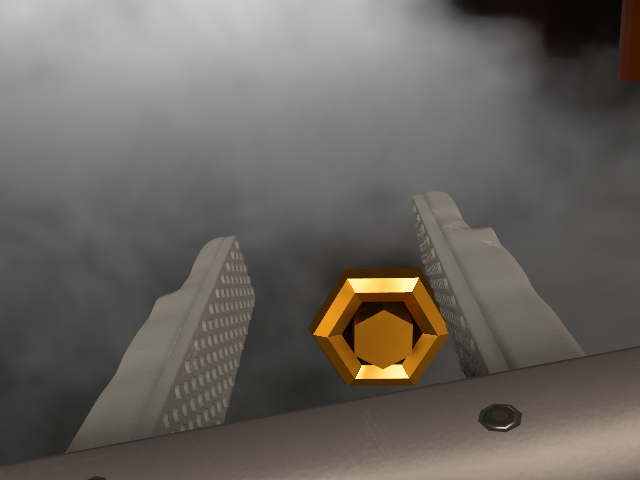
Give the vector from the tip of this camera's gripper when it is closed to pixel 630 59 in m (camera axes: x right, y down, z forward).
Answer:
(0.082, -0.052, -0.028)

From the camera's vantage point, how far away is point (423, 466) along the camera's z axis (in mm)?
62

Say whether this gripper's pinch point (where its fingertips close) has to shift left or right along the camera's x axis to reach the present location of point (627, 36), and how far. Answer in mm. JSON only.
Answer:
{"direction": "right", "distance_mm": 81}

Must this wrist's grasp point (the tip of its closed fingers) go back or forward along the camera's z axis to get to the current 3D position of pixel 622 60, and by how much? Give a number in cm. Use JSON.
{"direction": "back", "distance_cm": 2.3}

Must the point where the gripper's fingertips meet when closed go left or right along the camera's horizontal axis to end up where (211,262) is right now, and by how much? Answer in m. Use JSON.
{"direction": "left", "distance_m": 0.034}

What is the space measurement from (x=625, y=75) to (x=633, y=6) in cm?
1.8

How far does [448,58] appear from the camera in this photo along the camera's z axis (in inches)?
8.44

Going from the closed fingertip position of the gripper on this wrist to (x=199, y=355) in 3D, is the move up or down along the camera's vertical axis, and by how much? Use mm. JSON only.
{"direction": "down", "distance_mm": 23}

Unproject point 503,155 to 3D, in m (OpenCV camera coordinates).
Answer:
(0.072, -0.033, 0.225)

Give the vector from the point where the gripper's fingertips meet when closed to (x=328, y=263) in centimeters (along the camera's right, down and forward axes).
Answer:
(0.0, 0.7, 5.5)

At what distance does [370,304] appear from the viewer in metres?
0.233

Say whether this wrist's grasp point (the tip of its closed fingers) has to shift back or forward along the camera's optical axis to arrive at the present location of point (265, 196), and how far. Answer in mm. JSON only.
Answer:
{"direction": "forward", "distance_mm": 46}

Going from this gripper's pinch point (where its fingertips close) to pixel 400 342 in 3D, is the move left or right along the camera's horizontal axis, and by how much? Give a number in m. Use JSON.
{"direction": "right", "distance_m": 0.028}

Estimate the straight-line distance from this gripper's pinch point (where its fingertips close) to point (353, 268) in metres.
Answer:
0.047

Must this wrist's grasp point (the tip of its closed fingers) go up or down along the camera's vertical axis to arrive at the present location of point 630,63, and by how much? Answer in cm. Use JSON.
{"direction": "up", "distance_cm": 5.1}

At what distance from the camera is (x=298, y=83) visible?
0.218m

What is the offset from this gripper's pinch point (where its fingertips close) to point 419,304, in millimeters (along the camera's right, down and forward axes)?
(35, 22, 39)

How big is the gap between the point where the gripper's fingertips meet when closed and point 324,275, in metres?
0.057
